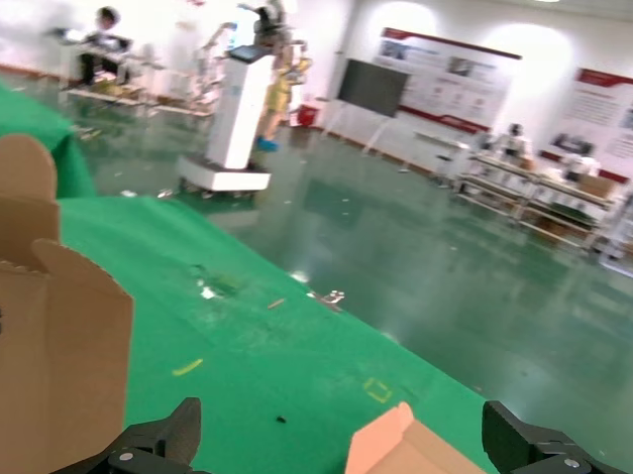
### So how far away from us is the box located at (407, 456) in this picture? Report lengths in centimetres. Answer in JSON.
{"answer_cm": 48.1}

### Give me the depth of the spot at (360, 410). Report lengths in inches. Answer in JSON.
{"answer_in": 21.4}

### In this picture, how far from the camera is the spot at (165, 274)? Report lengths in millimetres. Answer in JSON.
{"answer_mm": 697}

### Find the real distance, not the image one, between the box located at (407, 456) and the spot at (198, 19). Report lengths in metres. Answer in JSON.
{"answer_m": 5.806}

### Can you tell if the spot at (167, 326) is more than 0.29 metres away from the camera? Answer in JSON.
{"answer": true}

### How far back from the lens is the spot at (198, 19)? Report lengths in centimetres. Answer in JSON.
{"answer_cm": 511.2}

